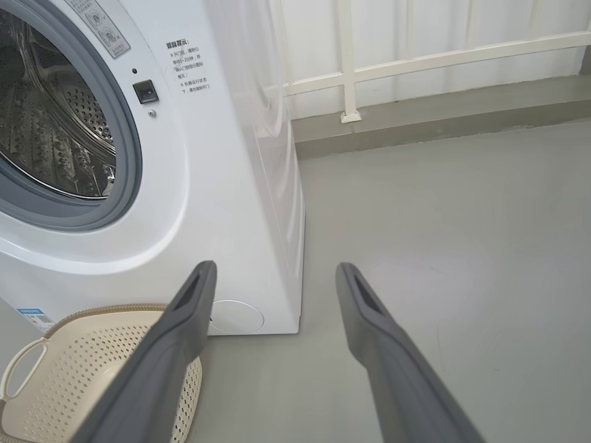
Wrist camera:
Please determine whether point x=136, y=303 is closer to the camera than point x=589, y=173. Yes or no?
Answer: yes
How far into the scene is point x=154, y=182, counting from the camera?
Answer: around 380 mm
At what distance from the camera does point x=433, y=250 appear?
Answer: around 680 mm
